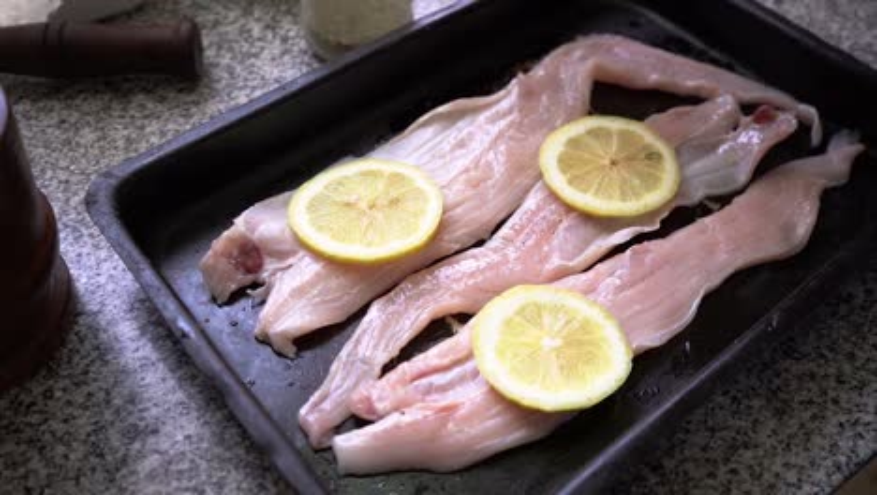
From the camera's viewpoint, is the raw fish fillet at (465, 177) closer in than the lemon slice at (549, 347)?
No.
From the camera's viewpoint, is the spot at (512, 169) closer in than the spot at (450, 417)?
No.
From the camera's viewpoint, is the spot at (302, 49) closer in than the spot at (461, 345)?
No.
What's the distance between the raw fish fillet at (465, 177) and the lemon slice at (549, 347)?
10.8 cm.
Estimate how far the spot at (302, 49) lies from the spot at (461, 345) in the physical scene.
21.0 cm.
